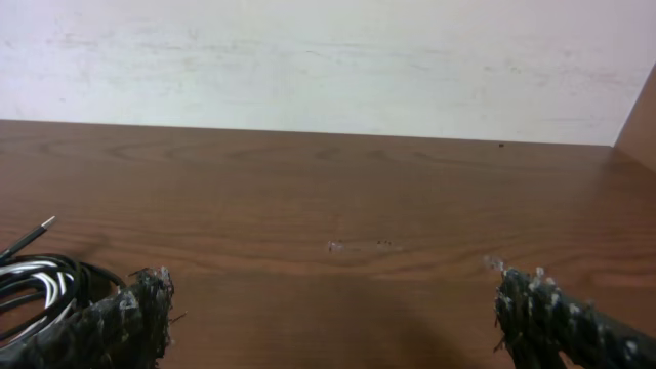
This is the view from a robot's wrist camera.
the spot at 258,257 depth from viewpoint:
34.1 cm.
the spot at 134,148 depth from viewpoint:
53.5 cm.
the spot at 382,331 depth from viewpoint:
27.5 cm.
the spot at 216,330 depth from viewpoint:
26.9 cm.
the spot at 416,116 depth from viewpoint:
60.0 cm.
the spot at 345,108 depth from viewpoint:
59.4 cm.
